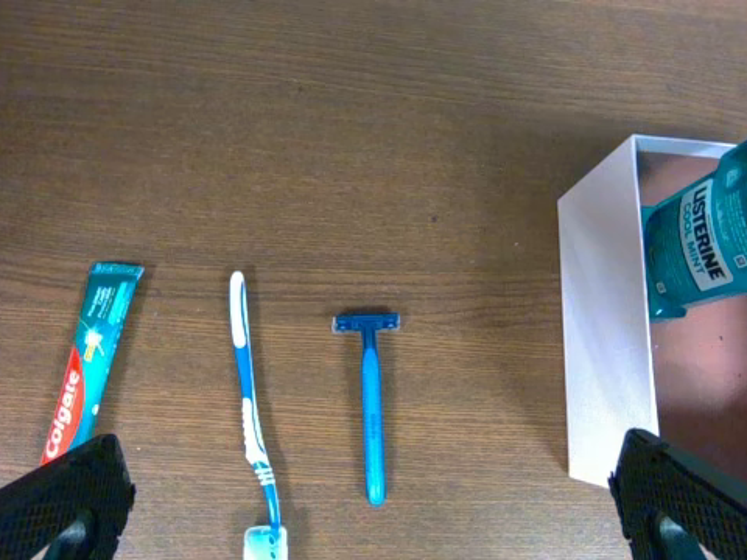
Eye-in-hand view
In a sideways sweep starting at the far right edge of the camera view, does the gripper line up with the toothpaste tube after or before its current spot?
After
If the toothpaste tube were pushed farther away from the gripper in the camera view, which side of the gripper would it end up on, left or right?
Left
